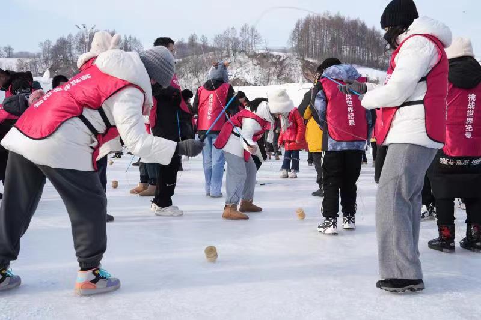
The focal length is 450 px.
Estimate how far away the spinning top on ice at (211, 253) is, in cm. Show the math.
Endpoints: (211, 245), (211, 262)
Real span ≈ 12.1 cm
Apparent span = 262 - 245 = 17 px
Depth = focal length × real span / apparent span = 450 × 12.1 / 17 = 320.3 cm
